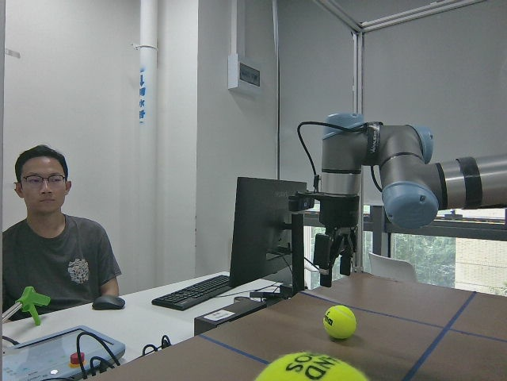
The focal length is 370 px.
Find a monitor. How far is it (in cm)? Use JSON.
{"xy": [264, 245], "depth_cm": 118.8}
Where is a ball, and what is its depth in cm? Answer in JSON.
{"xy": [341, 325], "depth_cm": 75.9}
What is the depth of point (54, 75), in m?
2.263
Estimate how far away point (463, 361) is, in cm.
67.7
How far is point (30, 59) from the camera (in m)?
2.164
